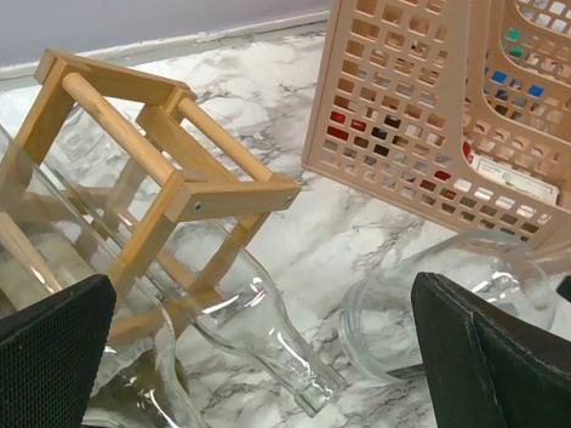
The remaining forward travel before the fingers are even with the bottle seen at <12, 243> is 7.9 cm.
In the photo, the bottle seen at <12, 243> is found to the left of the gripper.
